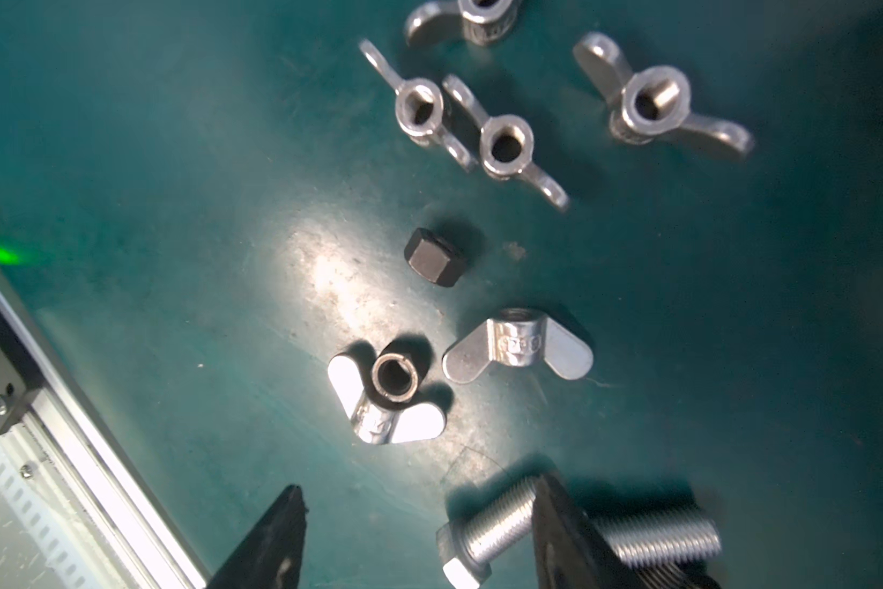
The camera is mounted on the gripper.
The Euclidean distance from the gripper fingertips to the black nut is 76 millimeters.
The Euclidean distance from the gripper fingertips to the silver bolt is 70 millimeters.
